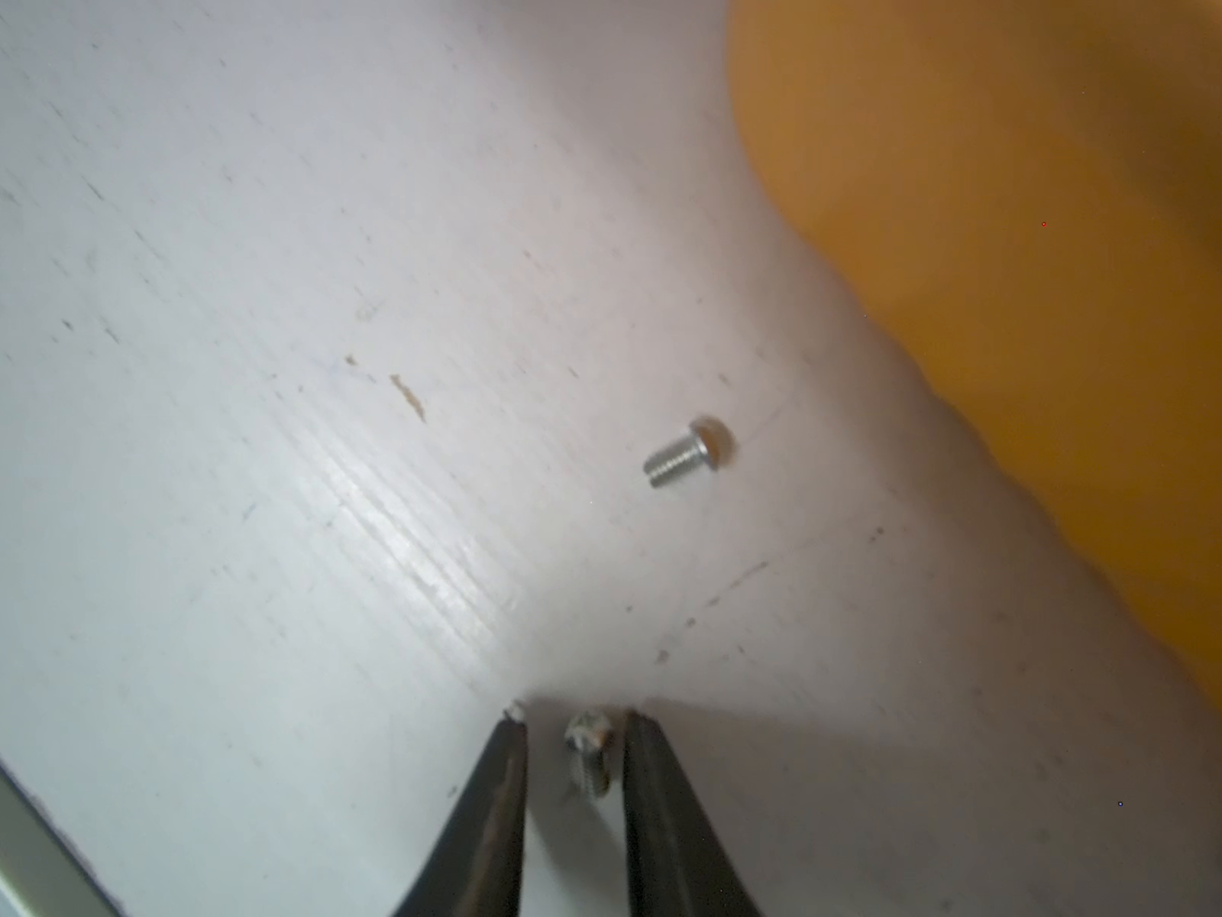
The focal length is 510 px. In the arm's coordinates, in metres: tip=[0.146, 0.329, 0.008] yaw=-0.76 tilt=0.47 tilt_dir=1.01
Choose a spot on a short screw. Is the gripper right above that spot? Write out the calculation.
Short screw: pixel (585, 738)
Going straight down, the gripper lands at: (566, 745)
Offset right in the image ≈ 0.004 m
Offset up in the image ≈ 0.002 m
Image right, in the arm's axes = (cos(yaw), sin(yaw)) = (cos(-0.76), sin(-0.76)) = (0.725, -0.689)
Image up, in the arm's axes = (-sin(yaw), cos(yaw)) = (0.689, 0.725)
Move = offset right * image right + offset up * image up = 0.004 * (0.725, -0.689) + 0.002 * (0.689, 0.725) = (0.004, -0.001) m
Target = tip + move = (0.146, 0.329) + (0.004, -0.001) = (0.150, 0.328) m
Distance to move = sqrt(0.004^2 + (-0.001)^2) = 0.004 m
Lined up (within 0.02 m)? 0.004 < 0.02, so yes
